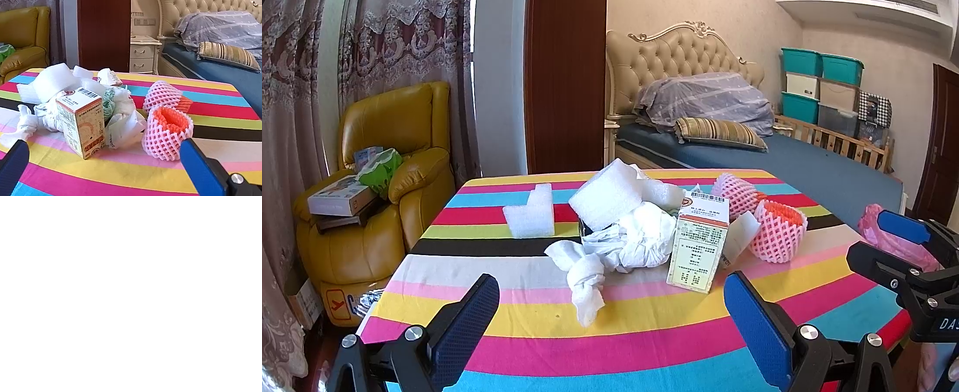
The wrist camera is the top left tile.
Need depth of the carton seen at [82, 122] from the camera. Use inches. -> 10.0 in.
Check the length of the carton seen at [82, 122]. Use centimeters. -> 11.1 cm.
